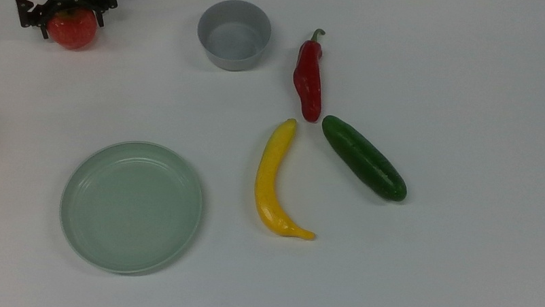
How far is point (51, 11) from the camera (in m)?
0.913
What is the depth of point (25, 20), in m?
0.915
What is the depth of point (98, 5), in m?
0.949
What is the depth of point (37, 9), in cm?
93.5
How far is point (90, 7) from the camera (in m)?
0.938
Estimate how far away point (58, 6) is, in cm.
90.5
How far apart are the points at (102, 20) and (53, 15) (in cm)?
8.8
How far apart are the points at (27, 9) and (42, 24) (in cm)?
4.6
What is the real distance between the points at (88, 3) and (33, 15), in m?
0.089
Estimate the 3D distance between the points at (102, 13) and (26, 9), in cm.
11.9
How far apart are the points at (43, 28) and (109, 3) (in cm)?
11.2
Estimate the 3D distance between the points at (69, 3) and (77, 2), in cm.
1.4
